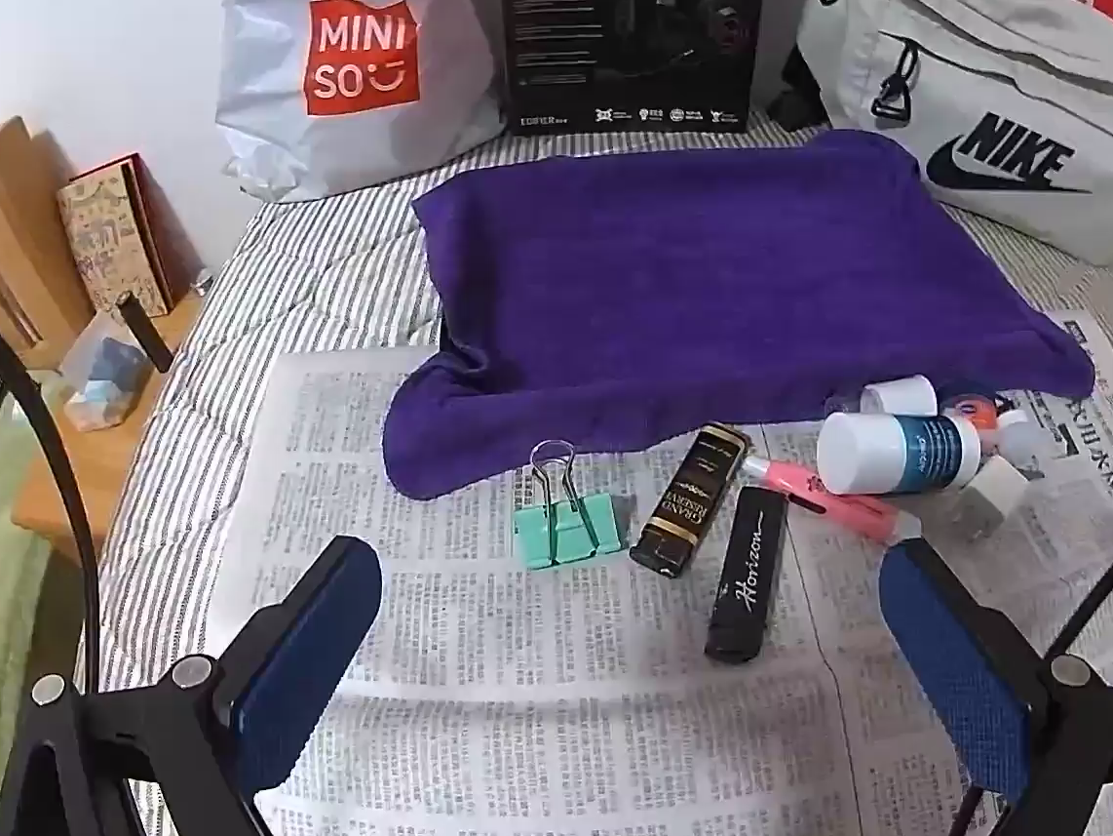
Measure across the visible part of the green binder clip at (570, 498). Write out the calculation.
Physical span ~ 3.7 cm
Endpoints: (517, 510), (604, 492)
Span in pixels = sqrt((604 - 517)**2 + (510 - 492)**2) = 89 px
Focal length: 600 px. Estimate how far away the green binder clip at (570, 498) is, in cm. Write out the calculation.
Distance = focal length * physical span / span in pixels = 600 * 3.7 / 89 = 24.9 cm
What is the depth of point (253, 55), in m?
0.334
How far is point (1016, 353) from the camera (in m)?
0.287
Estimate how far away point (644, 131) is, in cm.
49.8
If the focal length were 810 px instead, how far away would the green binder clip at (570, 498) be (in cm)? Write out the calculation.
Distance = focal length * physical span / span in pixels = 810 * 3.7 / 89 = 33.7 cm
